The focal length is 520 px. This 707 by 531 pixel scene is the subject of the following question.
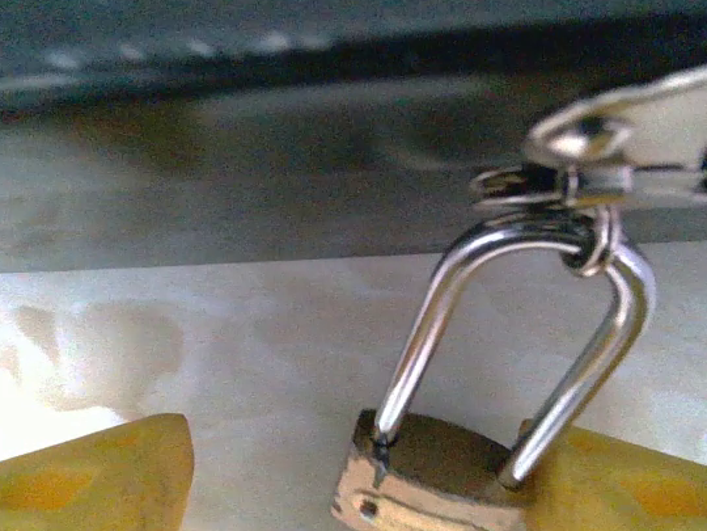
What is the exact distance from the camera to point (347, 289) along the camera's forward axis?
4.34 inches

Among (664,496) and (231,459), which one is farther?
(231,459)

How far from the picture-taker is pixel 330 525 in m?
0.105

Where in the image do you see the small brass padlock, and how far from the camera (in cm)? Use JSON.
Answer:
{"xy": [431, 480], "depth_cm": 8.1}

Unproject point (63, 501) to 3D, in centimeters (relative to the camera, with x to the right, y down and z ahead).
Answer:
(-4.2, 3.4, 7.4)

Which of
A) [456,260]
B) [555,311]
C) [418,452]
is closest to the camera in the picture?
[456,260]

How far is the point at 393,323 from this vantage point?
109 millimetres

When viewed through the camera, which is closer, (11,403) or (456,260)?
(456,260)

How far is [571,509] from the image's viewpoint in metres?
0.074

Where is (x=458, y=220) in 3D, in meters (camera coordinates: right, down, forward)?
(0.016, -0.007, 0.079)

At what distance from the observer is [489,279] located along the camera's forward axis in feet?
0.355

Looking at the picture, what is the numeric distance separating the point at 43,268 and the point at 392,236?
0.077 meters

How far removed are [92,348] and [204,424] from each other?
31 millimetres

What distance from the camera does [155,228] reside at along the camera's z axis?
0.260 ft

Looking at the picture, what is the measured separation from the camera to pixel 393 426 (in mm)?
82

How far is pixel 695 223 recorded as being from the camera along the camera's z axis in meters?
0.086

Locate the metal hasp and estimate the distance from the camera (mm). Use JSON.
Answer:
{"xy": [647, 146], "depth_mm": 43}

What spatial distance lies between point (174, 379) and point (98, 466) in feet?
0.129

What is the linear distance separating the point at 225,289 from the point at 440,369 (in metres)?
0.049
